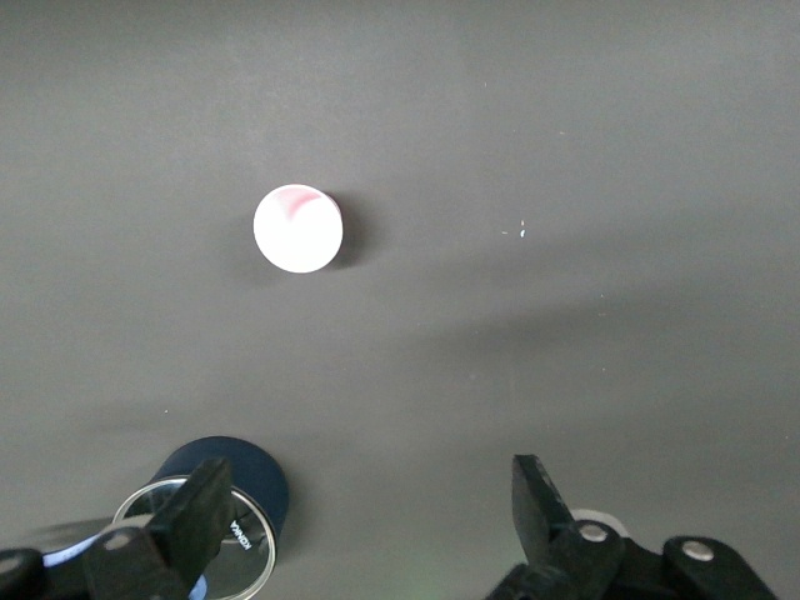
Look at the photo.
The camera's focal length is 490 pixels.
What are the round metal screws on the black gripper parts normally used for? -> They are used to fasten parts together.
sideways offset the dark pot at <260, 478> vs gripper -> left by 5.9 inches
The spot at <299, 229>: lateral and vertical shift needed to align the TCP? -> left by 3.6 inches, then up by 4.3 inches
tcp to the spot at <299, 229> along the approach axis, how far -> 12.2 inches
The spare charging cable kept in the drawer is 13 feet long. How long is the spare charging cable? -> The spare charging cable is 13 feet long.
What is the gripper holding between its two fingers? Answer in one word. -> Nothing
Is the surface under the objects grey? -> Yes, the surface is grey.
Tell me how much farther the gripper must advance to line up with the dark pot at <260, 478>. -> 14.1 inches
